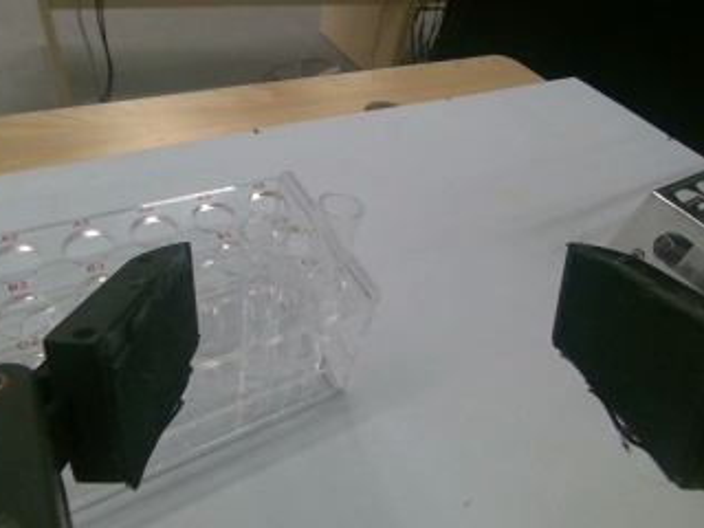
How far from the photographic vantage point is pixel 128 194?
0.291 meters

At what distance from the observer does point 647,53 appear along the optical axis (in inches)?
38.43

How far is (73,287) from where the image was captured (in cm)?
15.7

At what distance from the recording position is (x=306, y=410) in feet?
0.720

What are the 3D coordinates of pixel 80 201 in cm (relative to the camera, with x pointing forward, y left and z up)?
(27.9, 16.4, 3.8)

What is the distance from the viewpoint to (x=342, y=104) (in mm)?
459

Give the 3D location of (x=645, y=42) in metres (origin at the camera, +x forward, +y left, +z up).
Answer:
(0.978, -0.585, 0.442)

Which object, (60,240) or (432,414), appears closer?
(60,240)

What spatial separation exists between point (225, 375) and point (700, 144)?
3.463ft

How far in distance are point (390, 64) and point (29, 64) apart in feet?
4.238

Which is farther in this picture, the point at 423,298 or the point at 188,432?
the point at 423,298

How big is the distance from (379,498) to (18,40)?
84.85 inches

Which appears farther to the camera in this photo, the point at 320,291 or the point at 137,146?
the point at 137,146

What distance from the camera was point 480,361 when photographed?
0.258 metres

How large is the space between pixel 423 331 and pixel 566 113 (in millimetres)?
339

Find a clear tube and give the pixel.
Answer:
(342,225)

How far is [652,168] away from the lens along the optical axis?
442 millimetres

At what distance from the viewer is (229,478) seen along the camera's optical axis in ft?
0.630
